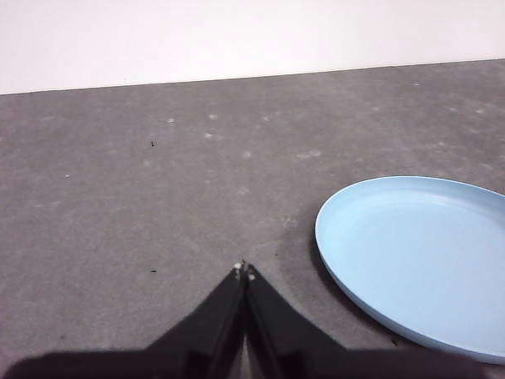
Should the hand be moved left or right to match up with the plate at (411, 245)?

right

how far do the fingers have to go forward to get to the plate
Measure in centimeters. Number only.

18

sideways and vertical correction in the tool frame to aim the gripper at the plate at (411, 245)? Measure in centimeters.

right by 14; down by 8

